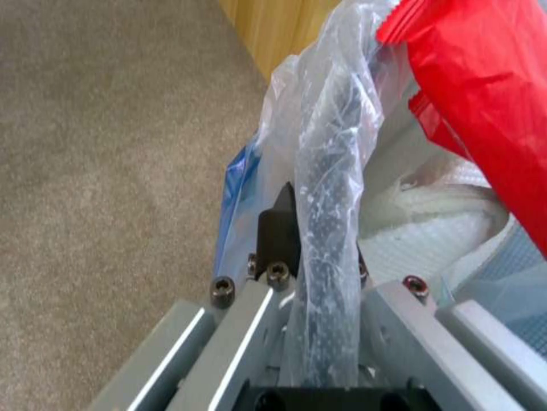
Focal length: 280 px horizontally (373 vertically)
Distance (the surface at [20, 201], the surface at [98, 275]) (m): 0.156
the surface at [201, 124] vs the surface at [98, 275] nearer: surface at [98, 275]
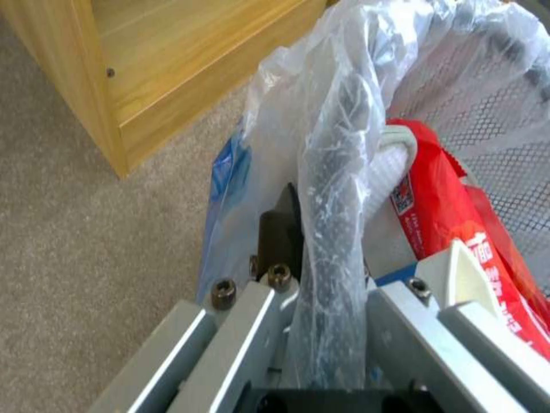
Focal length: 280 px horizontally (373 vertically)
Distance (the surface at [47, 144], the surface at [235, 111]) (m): 0.322
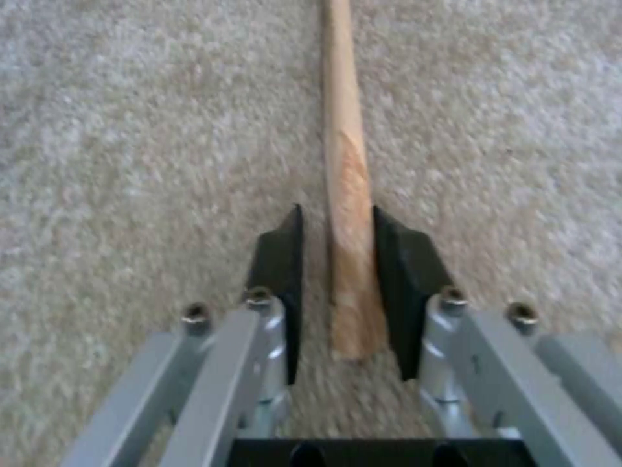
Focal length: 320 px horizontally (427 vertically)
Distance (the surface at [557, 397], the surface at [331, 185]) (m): 0.084
